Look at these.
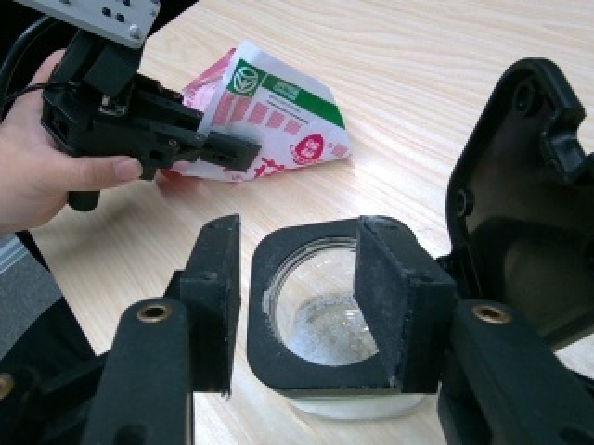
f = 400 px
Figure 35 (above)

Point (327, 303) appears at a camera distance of 19 cm.
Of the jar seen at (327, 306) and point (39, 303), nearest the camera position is the jar seen at (327, 306).
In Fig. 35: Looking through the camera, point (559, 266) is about 10 cm away.
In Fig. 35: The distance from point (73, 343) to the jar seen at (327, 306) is 26 cm.
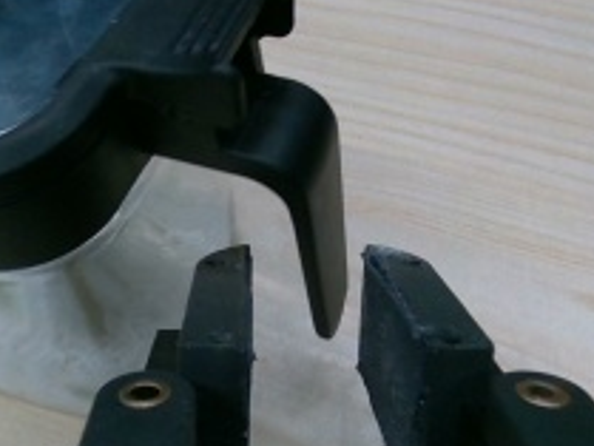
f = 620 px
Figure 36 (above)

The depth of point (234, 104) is 9 cm.
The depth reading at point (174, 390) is 7 cm.
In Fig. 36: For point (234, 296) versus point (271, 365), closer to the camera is point (234, 296).
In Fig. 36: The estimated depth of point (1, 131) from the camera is 8 cm.
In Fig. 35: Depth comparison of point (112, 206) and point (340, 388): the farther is point (112, 206).
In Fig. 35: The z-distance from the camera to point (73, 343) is 33 cm.
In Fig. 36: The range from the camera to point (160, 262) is 17 cm.
